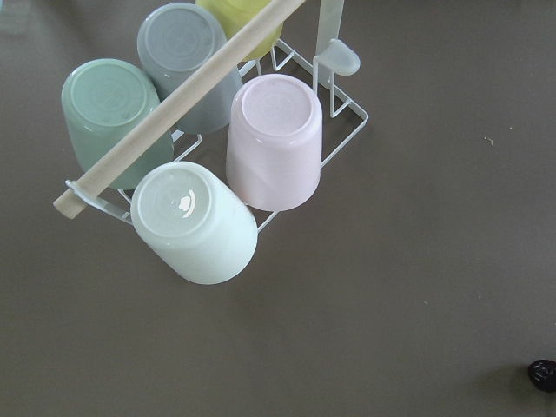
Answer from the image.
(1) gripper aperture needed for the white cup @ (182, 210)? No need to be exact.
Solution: 2 in
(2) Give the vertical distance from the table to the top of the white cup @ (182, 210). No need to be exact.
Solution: 6 in
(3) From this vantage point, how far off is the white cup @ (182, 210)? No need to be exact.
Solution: 9 in
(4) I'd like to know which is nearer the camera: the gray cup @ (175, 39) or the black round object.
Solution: the gray cup
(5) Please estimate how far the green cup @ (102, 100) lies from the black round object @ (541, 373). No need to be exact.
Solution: 16 in
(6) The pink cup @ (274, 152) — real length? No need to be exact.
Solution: 4 in
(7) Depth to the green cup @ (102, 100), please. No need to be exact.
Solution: 10 in
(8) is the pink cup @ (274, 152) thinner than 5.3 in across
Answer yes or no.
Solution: yes
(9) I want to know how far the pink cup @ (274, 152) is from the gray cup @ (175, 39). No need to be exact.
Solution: 4 in
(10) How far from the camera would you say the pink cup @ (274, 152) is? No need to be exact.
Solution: 10 in
